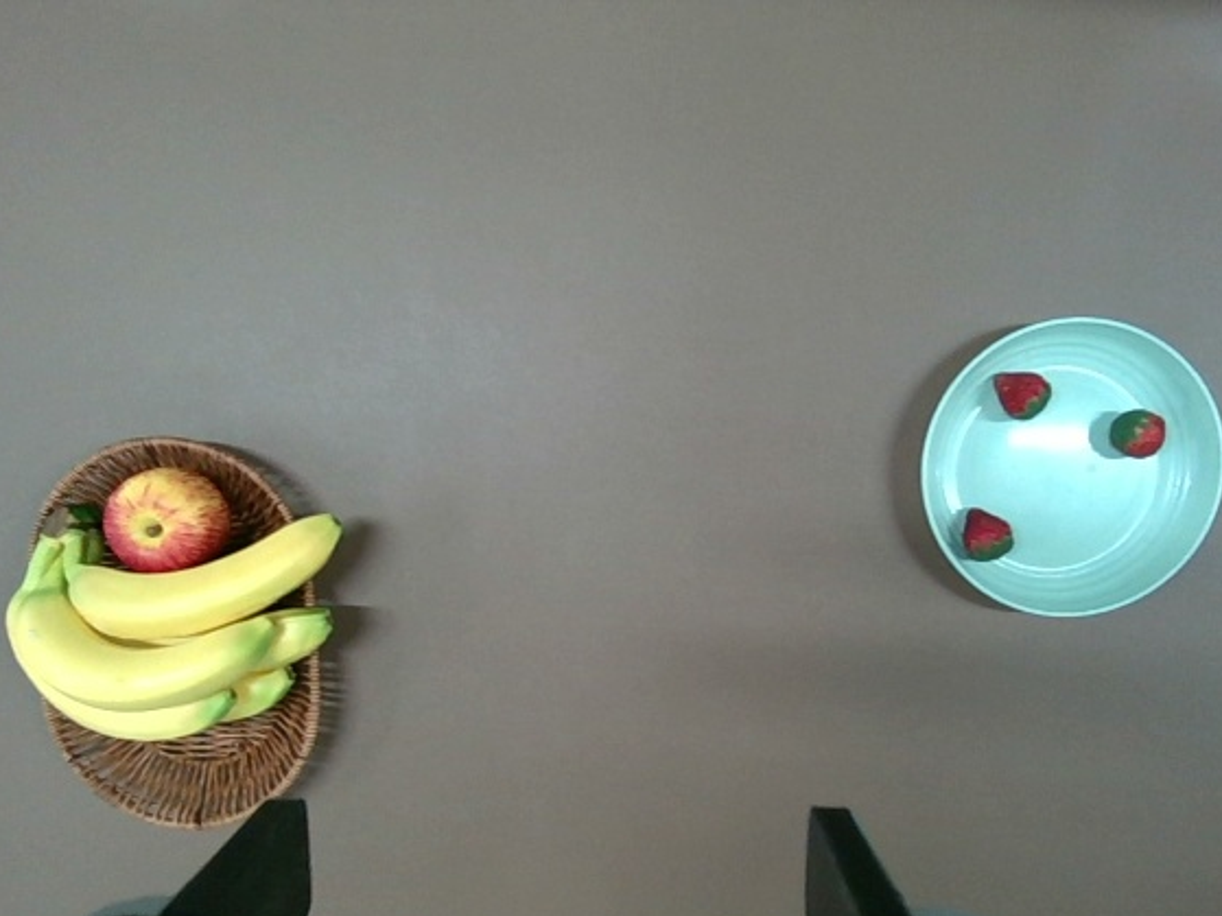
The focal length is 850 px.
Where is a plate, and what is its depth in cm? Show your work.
Location: (1109, 523)
Opposite edges: (1073, 318), (1073, 615)
Size in pixels = 615 - 318 = 297 px
Real size: about 19.8 cm
Depth = focal length * real size / size in pixels = 850 * 19.8 / 297 = 56.7 cm
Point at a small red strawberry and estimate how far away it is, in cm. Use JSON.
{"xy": [1137, 431], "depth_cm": 54.5}
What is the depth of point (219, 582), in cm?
52.9
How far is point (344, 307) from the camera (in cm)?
58.9
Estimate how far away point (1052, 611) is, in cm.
57.0
